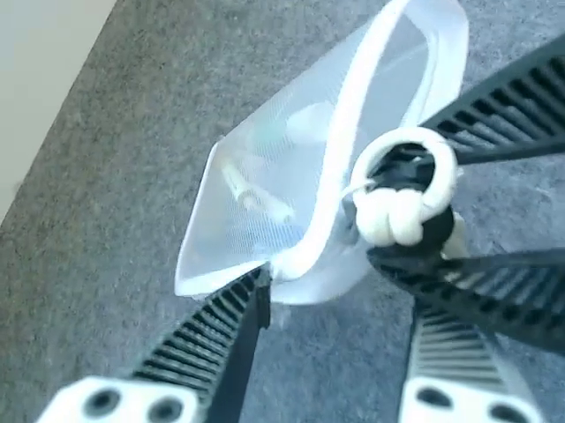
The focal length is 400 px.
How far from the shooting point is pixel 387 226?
0.345ft

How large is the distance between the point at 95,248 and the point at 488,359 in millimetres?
375

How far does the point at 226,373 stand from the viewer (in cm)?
8.8

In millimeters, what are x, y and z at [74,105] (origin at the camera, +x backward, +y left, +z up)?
(-441, 228, 121)

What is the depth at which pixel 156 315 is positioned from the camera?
34.2 centimetres

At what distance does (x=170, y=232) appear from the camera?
1.163 feet

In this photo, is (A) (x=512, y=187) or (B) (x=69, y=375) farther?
(B) (x=69, y=375)

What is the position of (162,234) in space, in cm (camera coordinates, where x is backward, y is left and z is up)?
(-35.7, 10.6, -1.7)

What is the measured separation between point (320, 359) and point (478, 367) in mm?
209

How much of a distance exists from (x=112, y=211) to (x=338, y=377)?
260mm

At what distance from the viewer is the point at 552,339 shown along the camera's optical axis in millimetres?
86

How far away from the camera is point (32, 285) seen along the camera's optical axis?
0.411 meters

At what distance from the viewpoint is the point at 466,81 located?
280 millimetres

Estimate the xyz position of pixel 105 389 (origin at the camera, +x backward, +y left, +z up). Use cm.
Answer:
(-7.4, 3.2, -3.2)

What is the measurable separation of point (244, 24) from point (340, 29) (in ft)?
0.314

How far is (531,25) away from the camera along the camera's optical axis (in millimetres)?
271

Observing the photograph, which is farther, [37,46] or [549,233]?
[37,46]

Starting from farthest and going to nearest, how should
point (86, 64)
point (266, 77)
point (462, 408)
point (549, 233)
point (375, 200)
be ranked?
1. point (86, 64)
2. point (266, 77)
3. point (549, 233)
4. point (375, 200)
5. point (462, 408)

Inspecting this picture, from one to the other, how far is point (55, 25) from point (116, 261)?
0.812 ft

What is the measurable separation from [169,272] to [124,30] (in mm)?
274

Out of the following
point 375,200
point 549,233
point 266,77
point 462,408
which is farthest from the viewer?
point 266,77

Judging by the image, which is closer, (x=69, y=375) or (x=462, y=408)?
(x=462, y=408)

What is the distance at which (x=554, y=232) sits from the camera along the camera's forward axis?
0.798 feet
